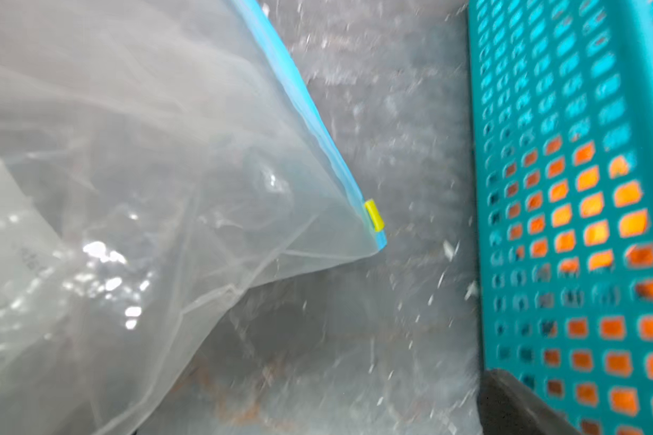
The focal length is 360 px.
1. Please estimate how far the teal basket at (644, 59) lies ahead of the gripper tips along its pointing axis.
Estimated 7 centimeters.
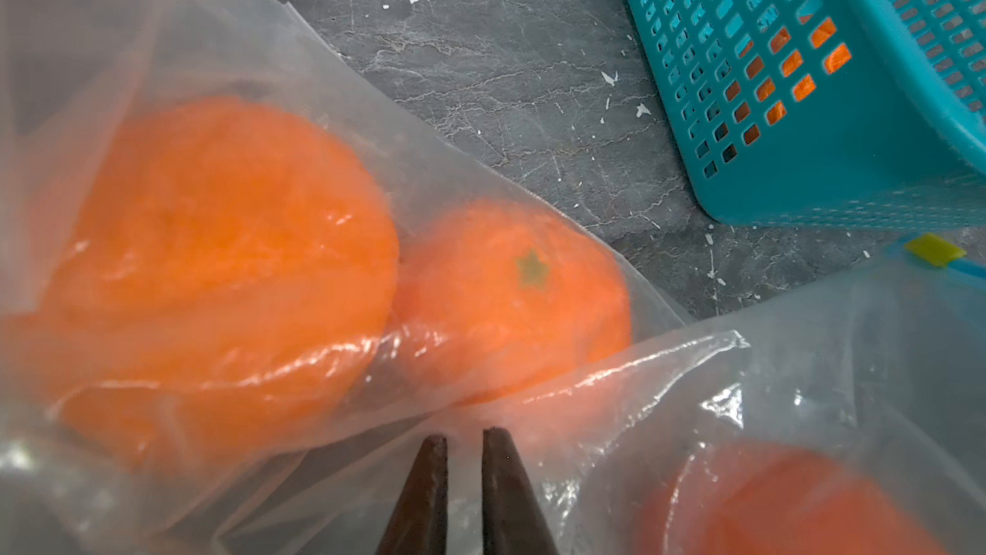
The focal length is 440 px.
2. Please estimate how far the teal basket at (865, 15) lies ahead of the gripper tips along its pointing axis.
Estimated 7 centimeters.
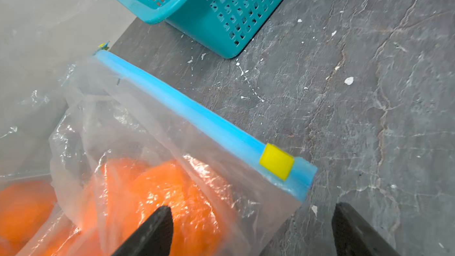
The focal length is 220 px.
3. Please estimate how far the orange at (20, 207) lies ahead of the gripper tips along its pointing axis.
Estimated 11 centimeters.
